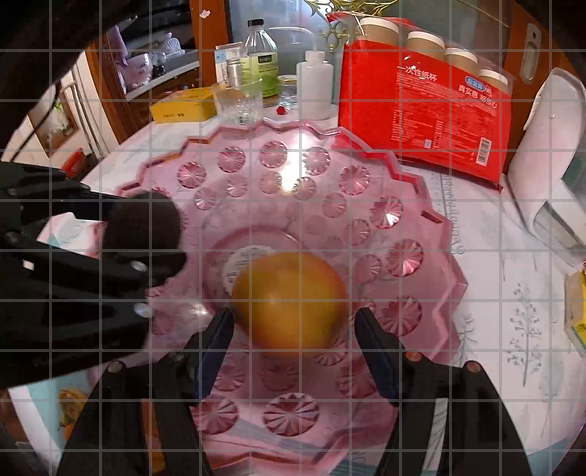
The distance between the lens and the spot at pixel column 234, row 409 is 9.5 centimetres.
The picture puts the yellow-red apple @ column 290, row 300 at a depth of 10.1 centimetres.
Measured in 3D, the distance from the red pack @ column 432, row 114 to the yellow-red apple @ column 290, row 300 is 28.3 centimetres.
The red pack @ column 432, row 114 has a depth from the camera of 20.2 centimetres.
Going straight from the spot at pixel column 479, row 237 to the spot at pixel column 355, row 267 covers 18.6 centimetres.
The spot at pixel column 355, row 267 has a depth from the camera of 16.8 centimetres.
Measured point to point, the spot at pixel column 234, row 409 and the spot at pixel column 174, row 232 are 10.6 centimetres apart.
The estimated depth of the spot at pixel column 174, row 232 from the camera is 11.8 centimetres.
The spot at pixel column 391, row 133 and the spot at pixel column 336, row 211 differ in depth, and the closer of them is the spot at pixel column 336, row 211.
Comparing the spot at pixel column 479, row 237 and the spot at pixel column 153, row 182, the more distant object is the spot at pixel column 479, row 237.
